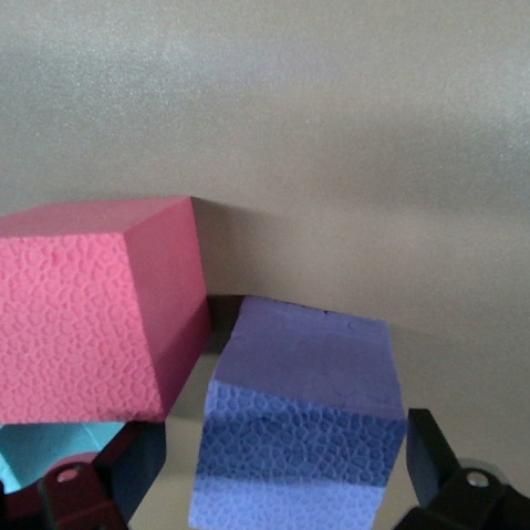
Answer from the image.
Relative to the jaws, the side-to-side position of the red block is 5.4 cm to the left.
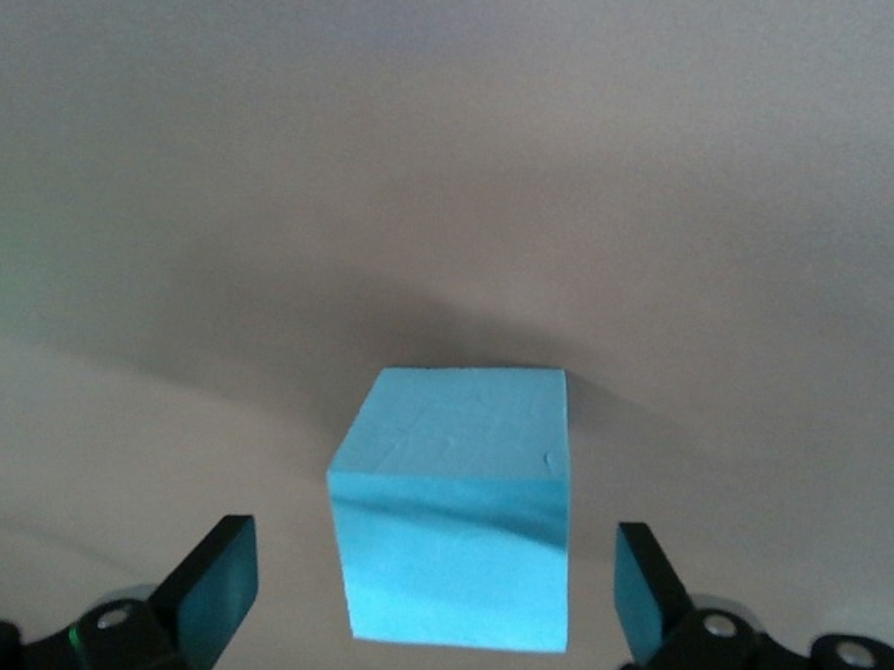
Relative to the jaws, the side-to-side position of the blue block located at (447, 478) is 0.4 cm to the right.
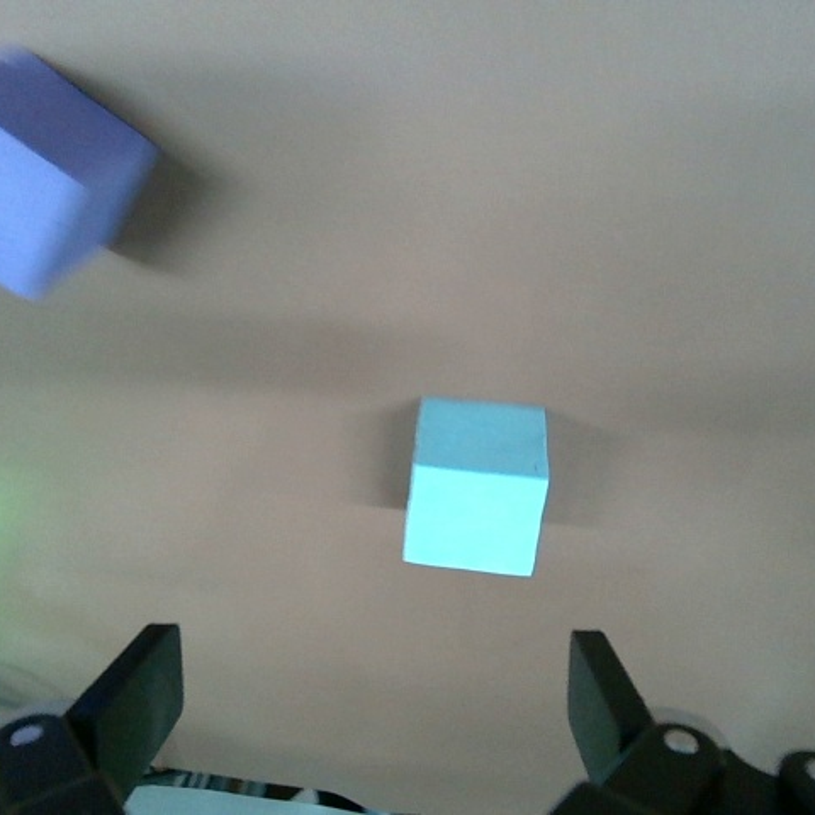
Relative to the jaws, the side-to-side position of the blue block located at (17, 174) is 12.8 cm to the left.
